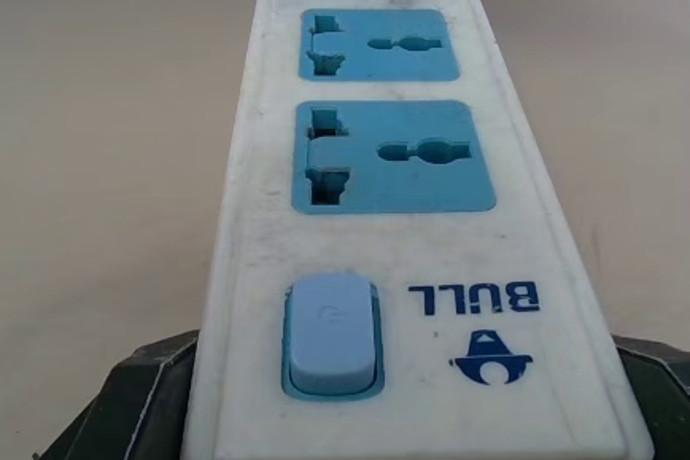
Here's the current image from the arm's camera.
[request] Which would need the larger protective sleeve, the power strip or the switch?
(a) the power strip
(b) the switch
[reply] a
[request] Compared with the power strip, is the switch the object that calls for a wider grip from the robot hand?
(a) yes
(b) no
[reply] b
